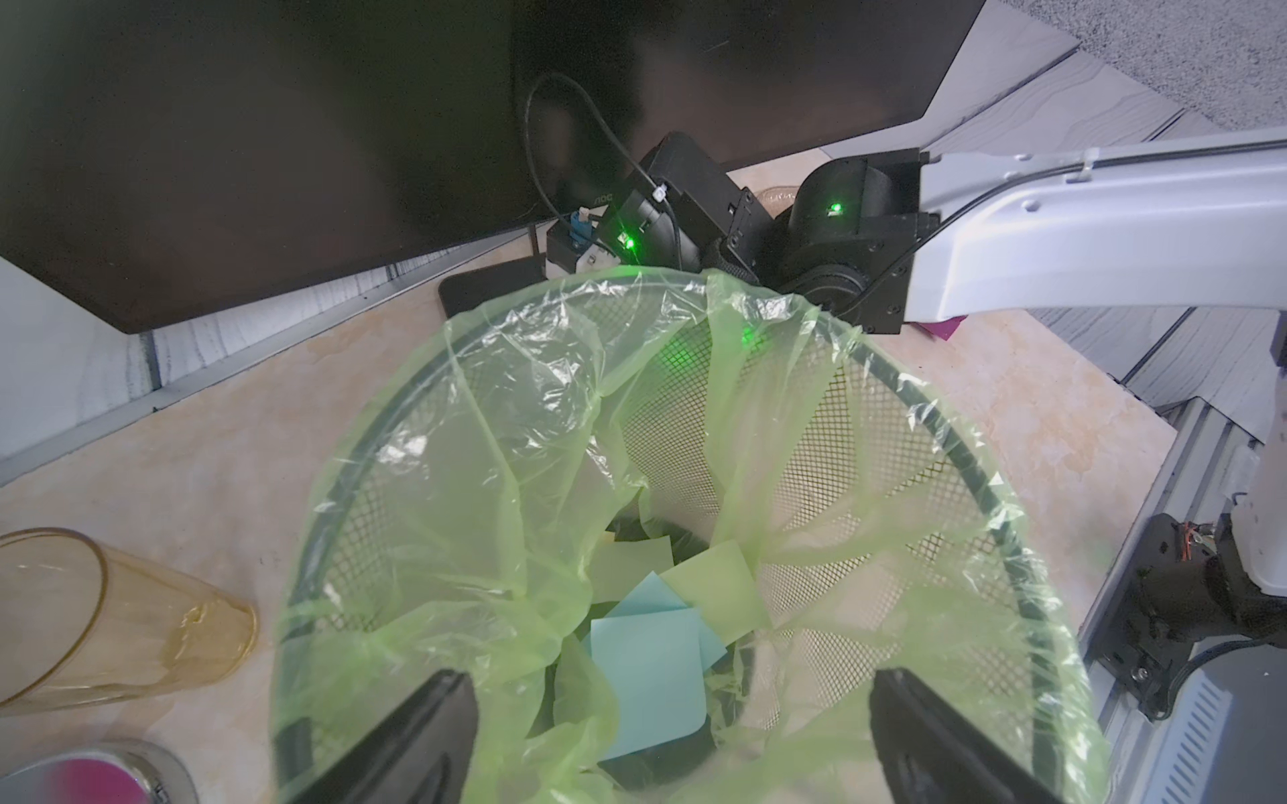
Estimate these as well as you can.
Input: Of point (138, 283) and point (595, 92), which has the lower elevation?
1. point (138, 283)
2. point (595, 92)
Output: 1.
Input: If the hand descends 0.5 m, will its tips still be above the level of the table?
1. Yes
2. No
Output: 2.
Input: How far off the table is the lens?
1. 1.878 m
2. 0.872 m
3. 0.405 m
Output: 3.
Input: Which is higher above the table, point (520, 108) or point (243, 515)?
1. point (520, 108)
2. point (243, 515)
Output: 1.
